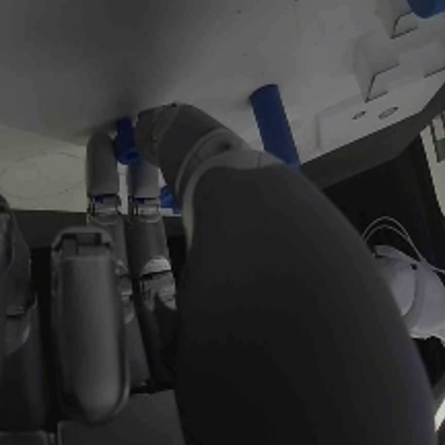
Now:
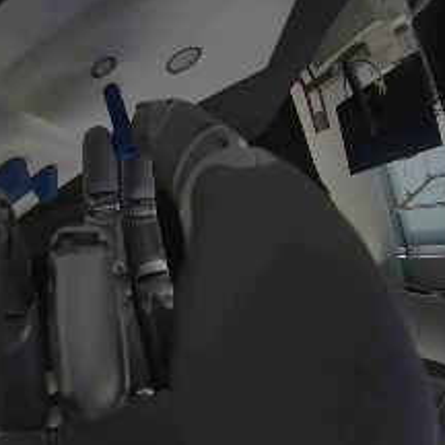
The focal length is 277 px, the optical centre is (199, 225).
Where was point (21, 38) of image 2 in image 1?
[342, 101]
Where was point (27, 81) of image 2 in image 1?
[331, 118]
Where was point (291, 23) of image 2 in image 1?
[439, 90]
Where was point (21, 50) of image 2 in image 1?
[338, 105]
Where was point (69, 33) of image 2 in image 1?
[357, 102]
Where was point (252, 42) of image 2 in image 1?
[416, 102]
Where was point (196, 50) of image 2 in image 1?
[394, 110]
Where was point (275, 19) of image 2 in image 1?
[431, 91]
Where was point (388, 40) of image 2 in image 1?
out of view
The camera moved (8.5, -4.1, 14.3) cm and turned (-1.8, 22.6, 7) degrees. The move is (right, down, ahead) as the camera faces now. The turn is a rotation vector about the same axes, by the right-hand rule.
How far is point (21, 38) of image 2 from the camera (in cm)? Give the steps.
Same point in image 1: (342, 101)
Lens distortion: too large to triangulate
Depth ≈ 7.9 cm
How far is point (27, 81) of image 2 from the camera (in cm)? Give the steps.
Same point in image 1: (331, 118)
Lens distortion: too large to triangulate
Depth ≈ 9.7 cm
